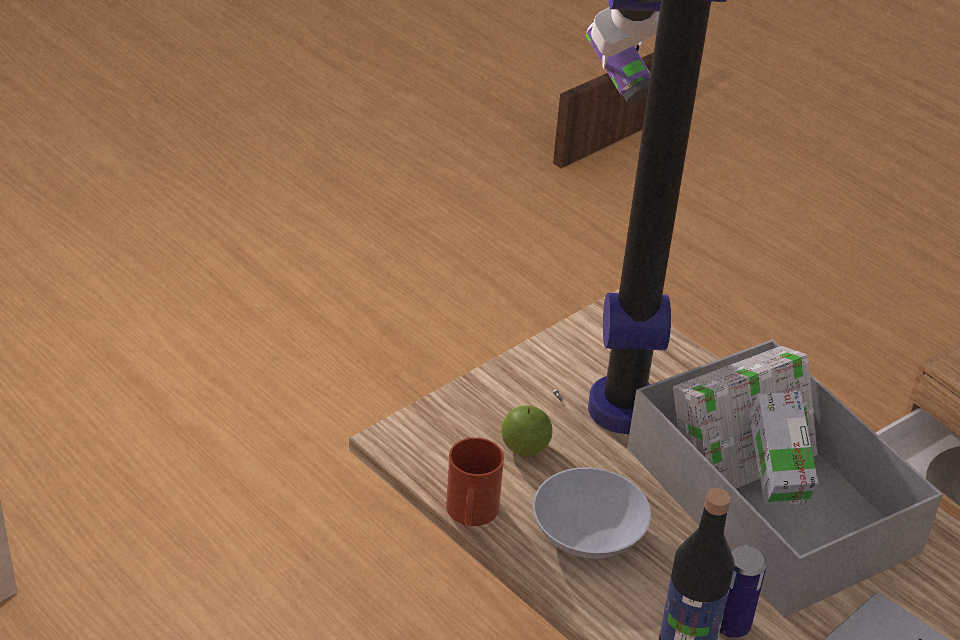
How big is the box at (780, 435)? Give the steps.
True size: about 15.6 cm
Edges: (773, 393), (793, 503)
Apparent size = sqrt((793 - 773)^2 + (503 - 393)^2) = 112 px
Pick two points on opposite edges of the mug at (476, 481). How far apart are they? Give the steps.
True size: about 7.5 cm
Edges: (448, 479), (501, 483)
Apparent size = sqrt((501 - 448)^2 + (483 - 479)^2) = 53 px
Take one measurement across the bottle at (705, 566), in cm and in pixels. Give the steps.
True size: about 7.3 cm
Edges: (674, 561), (732, 572)
Apparent size = sqrt((732 - 674)^2 + (572 - 561)^2) = 59 px
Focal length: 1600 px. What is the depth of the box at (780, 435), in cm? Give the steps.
Distance from the camera = focal length * true size / apparent size = 1600 * 15.6 / 112 = 222.9 cm
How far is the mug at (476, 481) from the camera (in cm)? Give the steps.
Distance from the camera = focal length * true size / apparent size = 1600 * 7.5 / 53 = 226.4 cm
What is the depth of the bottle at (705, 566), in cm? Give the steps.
Distance from the camera = focal length * true size / apparent size = 1600 * 7.3 / 59 = 198.0 cm
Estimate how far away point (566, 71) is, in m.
5.042
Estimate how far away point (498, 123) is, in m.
4.782
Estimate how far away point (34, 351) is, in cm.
386.6
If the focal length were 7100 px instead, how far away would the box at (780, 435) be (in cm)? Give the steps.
Distance from the camera = focal length * true size / apparent size = 7100 * 15.6 / 112 = 988.9 cm
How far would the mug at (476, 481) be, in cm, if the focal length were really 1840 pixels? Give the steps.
Distance from the camera = focal length * true size / apparent size = 1840 * 7.5 / 53 = 260.4 cm
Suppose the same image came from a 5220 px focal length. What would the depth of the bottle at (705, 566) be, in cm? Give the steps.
Distance from the camera = focal length * true size / apparent size = 5220 * 7.3 / 59 = 645.9 cm
